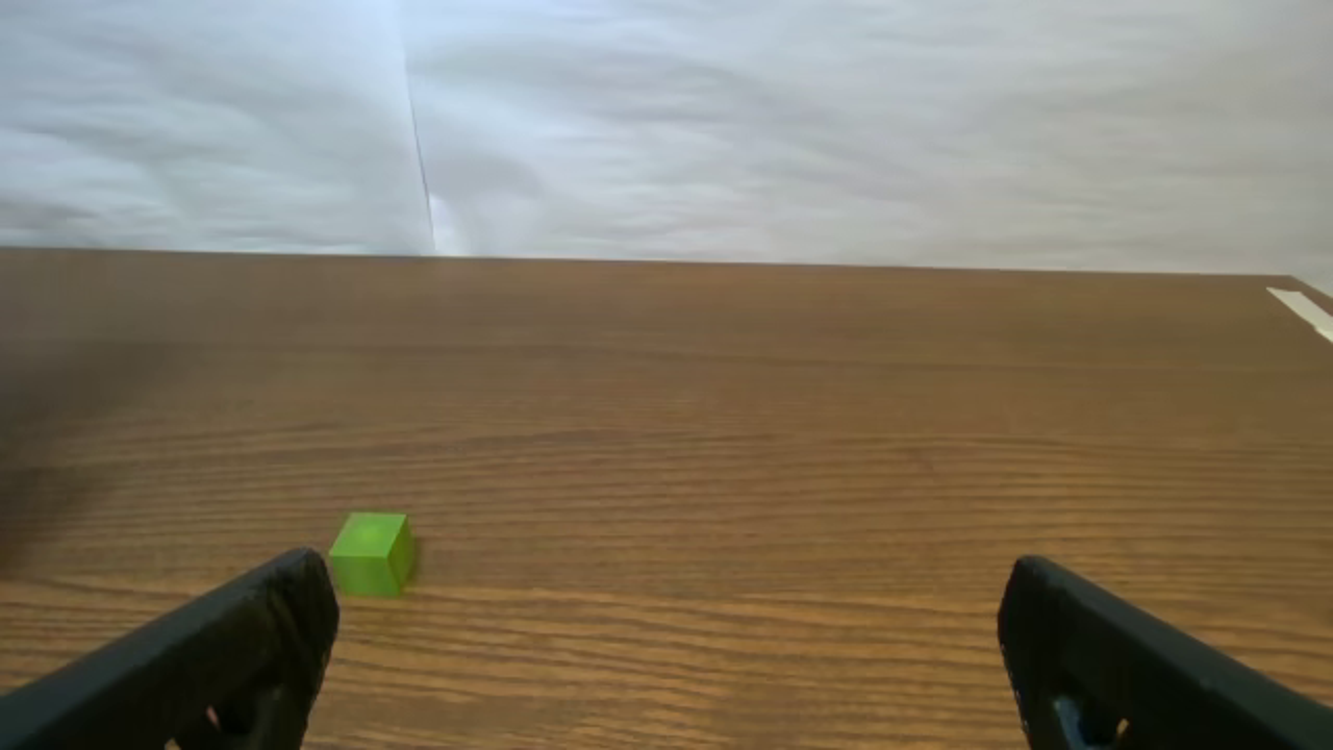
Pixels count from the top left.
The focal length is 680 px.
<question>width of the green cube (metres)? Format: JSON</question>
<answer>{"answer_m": 0.037}</answer>
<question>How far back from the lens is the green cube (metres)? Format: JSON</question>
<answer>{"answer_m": 0.302}</answer>
